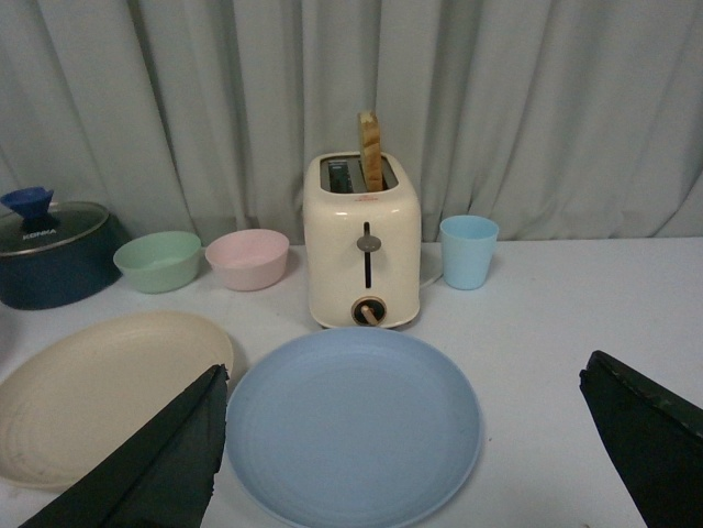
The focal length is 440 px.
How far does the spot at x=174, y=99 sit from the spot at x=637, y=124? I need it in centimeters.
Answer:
Approx. 64.1 centimeters
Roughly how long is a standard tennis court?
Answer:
About 24 metres
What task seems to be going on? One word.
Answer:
Toasting
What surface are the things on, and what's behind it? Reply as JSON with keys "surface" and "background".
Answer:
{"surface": "white table", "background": "grey curtain"}
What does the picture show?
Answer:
A white table in front of a grey curtain holds a cream toaster with bread in it, two plates, two bowls, a blue cup and a dark pot with a lid, with dark gripper fingers at the edges.
